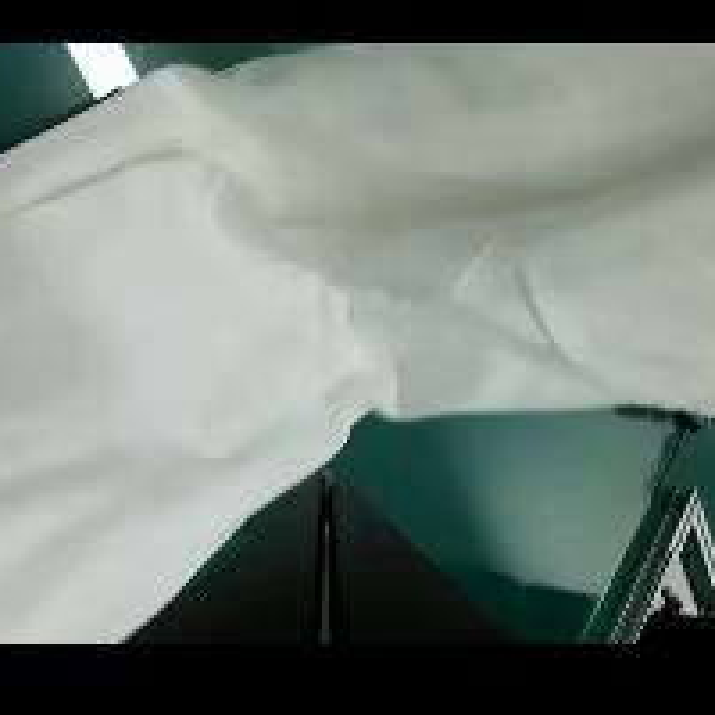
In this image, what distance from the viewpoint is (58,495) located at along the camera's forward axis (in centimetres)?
28.6

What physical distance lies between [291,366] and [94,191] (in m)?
0.11

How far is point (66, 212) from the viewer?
28.3 cm

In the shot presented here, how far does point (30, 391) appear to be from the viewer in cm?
27.7

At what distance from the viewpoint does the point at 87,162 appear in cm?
28.4

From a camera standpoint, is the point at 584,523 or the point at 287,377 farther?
the point at 584,523

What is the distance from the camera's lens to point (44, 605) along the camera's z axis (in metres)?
0.28

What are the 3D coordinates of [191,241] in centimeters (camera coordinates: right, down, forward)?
(-6.1, -4.3, 31.4)

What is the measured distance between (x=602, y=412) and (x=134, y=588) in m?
0.39

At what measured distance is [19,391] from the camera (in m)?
0.28

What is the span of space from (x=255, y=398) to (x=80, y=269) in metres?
0.09

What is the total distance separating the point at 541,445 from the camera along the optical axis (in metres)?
0.54

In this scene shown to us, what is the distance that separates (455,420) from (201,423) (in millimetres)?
184

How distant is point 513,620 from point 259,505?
0.23m

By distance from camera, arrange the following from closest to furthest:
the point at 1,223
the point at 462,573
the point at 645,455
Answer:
the point at 1,223 → the point at 462,573 → the point at 645,455

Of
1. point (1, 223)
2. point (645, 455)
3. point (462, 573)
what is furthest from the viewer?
point (645, 455)

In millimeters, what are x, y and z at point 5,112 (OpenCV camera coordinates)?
(-112, -78, 270)

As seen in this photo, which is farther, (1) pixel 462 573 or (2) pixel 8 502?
(1) pixel 462 573

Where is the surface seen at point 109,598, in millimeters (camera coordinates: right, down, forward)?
(-88, 86, 302)

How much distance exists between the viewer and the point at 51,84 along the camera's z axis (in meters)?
0.28

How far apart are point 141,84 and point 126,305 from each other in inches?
3.06

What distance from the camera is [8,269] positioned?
0.885ft

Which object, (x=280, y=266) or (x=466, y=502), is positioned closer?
(x=280, y=266)
